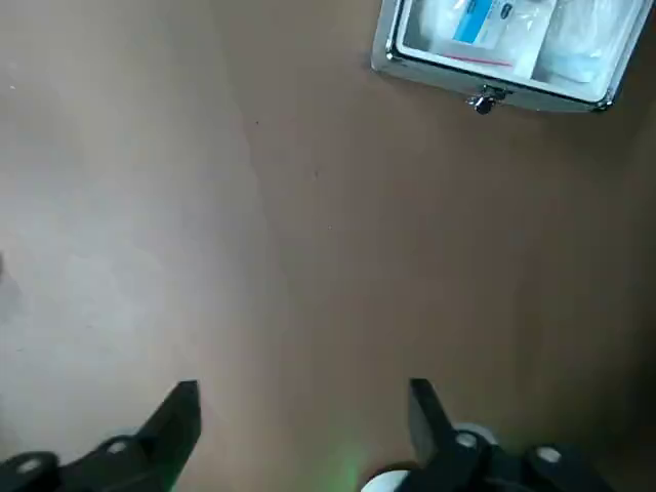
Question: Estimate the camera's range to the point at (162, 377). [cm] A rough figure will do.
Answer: ~63 centimeters.

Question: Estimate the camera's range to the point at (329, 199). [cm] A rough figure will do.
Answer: ~55 centimeters.

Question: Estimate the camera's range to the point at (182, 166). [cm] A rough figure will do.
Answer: ~53 centimeters.

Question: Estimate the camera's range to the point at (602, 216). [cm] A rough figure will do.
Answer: ~58 centimeters.

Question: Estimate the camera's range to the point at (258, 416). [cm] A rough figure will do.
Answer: ~67 centimeters.

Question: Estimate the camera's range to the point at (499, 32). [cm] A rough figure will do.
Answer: ~41 centimeters.

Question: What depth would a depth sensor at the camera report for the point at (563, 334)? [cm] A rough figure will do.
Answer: ~64 centimeters.

